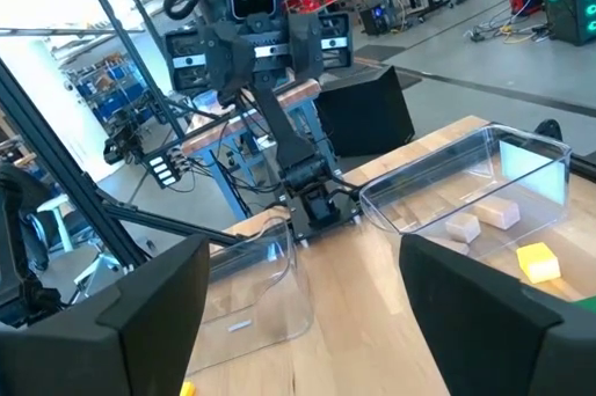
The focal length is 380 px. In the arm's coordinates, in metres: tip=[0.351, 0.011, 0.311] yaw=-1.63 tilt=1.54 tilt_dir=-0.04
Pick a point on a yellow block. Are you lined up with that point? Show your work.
Yellow block: at (538, 261)
Spot straight below the gripper: below the picture
Gap right in the picture ~ 0.179 m
Gap up in the picture ~ 0.262 m
Picture right, in the arm's axes = (cos(yaw), sin(yaw)) = (cos(-1.63), sin(-1.63)) = (-0.059, -0.998)
Picture up, in the arm's axes = (-sin(yaw), cos(yaw)) = (0.998, -0.059)
Move = gap right * picture right + gap up * picture up = 0.179 * (-0.059, -0.998) + 0.262 * (0.998, -0.059) = (0.251, -0.194) m
New position = tip + move = (0.351, 0.011) + (0.251, -0.194) = (0.602, -0.183) m
Distance to move = sqrt(0.251**2 + (-0.194)**2) = 0.317 m
Lined up (within 0.02 m)? 0.317 >= 0.02, so no
